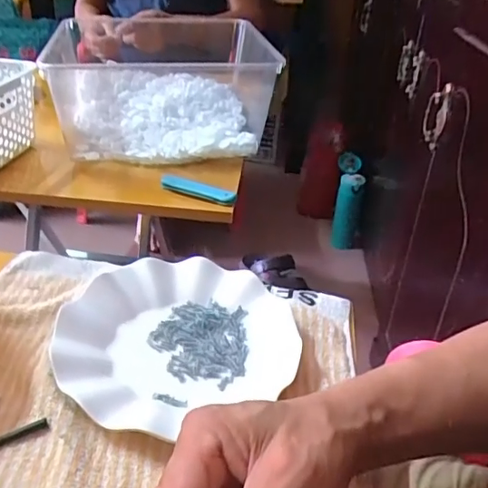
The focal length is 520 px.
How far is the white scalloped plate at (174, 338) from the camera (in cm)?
40.8
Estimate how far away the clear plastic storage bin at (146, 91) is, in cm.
78.5
